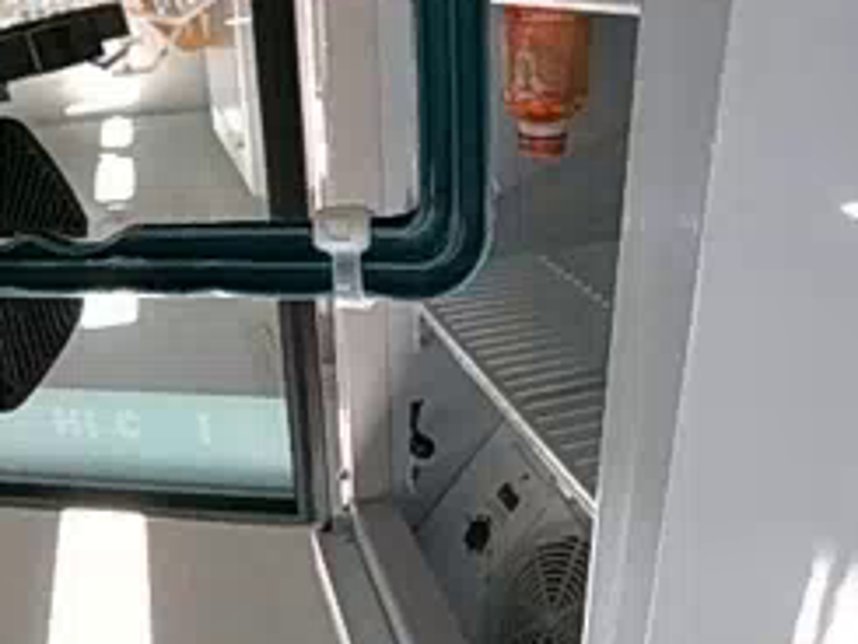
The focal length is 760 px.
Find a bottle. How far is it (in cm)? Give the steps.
Pixel: (548, 33)
Opposite edges: (506, 84), (586, 84)
Size in pixels = 586 - 506 = 80 px
Actual size ≈ 5.9 cm
Depth = focal length * actual size / size in pixels = 760 * 5.9 / 80 = 56.0 cm
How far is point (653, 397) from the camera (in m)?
0.273
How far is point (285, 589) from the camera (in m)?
1.863
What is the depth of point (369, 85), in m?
0.721
